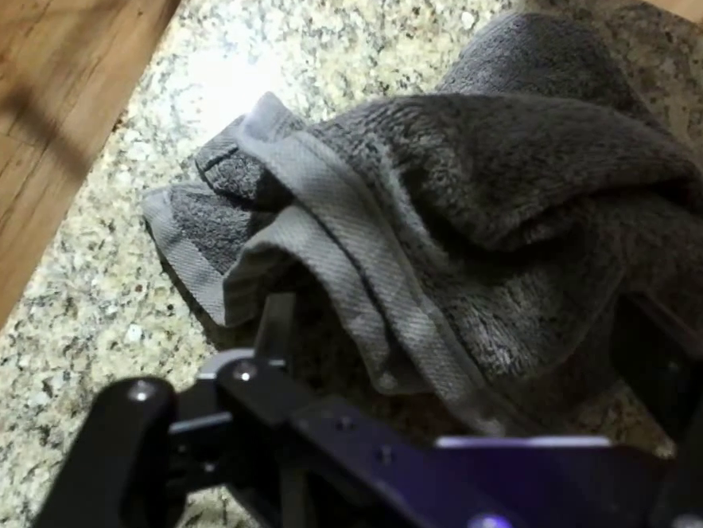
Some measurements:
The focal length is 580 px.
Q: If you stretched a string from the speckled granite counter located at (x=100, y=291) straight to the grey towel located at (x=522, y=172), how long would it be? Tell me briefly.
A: roughly 22.9 centimeters
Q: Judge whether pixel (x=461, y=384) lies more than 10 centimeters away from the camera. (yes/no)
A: Yes.
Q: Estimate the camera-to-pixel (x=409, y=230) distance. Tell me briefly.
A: That's 21.2 centimeters.
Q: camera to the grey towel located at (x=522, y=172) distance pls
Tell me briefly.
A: It's about 21.2 centimeters away.
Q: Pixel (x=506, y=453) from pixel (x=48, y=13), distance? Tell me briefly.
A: Close to 142.1 centimeters.
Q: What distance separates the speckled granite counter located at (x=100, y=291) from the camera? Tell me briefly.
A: Roughly 31.6 centimeters.
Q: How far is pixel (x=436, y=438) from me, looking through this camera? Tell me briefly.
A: Roughly 32.7 centimeters.
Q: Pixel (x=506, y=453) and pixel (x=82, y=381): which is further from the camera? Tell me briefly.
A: That would be pixel (x=82, y=381).
